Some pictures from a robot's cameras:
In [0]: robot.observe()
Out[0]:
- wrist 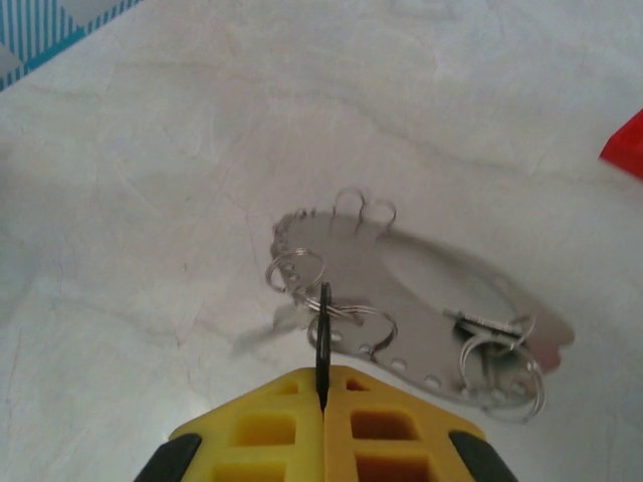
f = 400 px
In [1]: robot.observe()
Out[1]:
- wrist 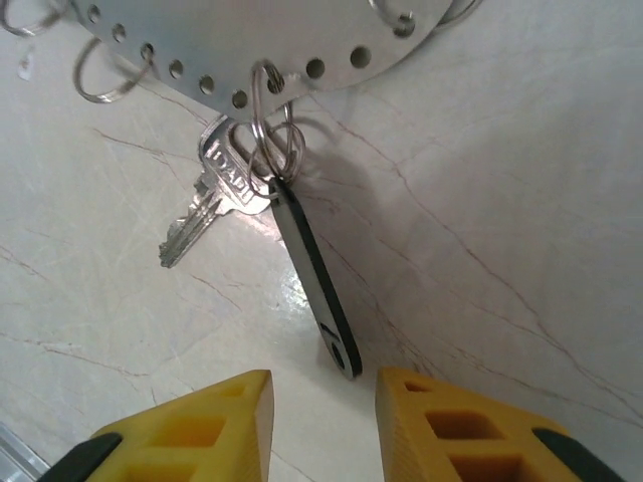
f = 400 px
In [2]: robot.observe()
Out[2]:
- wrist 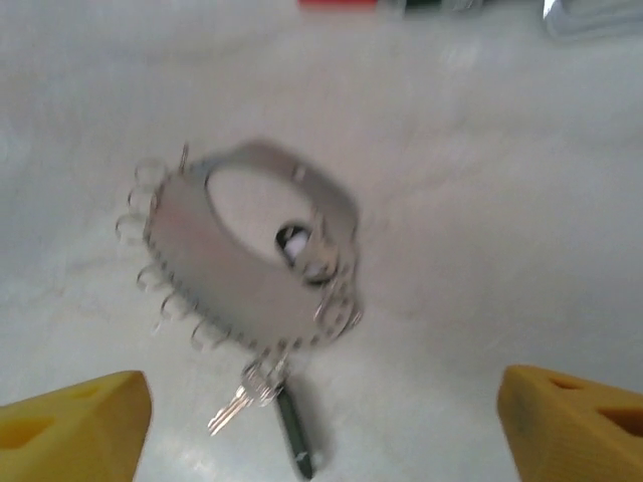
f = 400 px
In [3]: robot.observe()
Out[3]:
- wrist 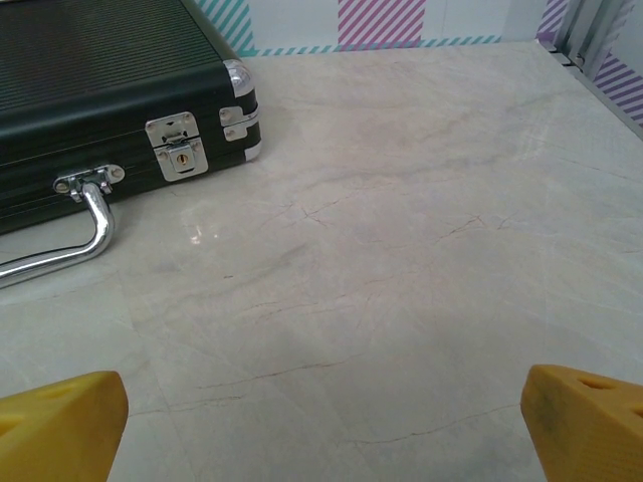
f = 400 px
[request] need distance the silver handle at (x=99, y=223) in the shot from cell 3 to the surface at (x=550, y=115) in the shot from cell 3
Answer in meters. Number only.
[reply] 0.318
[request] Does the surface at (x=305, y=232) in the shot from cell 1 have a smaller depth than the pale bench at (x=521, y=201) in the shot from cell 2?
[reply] Yes
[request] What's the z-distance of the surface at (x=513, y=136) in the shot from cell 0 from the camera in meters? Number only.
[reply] 0.260
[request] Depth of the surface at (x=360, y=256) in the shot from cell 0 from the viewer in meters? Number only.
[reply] 0.250
